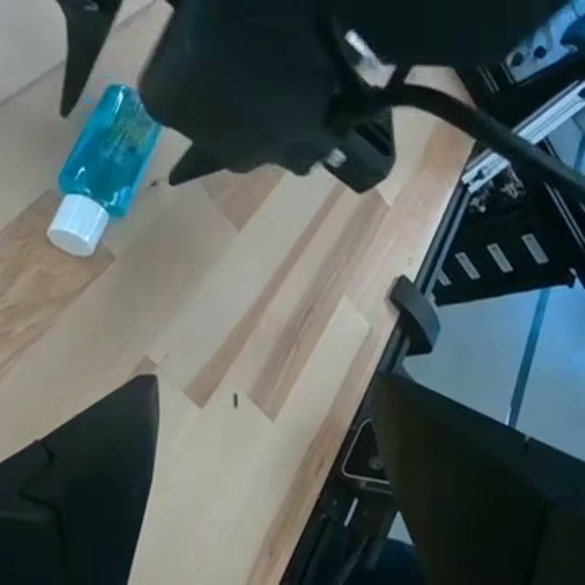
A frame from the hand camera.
How far are the fingers' ends from the small blue bottle?
1: 0.274 meters
2: 0.174 meters
3: 0.110 meters
Answer: 2
How far are the fingers' ends from the white cap?
1: 0.158 meters
2: 0.107 meters
3: 0.234 meters
4: 0.072 meters
Answer: 1
